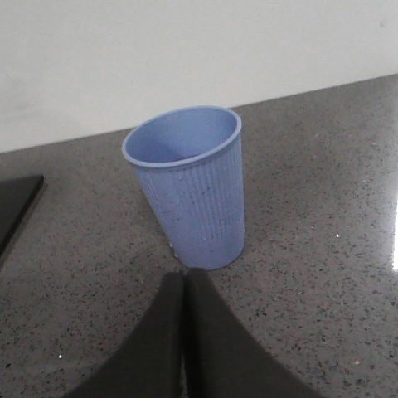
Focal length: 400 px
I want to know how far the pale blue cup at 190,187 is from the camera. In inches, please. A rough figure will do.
about 10 inches
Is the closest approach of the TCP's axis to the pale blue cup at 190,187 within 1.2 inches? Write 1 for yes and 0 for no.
1
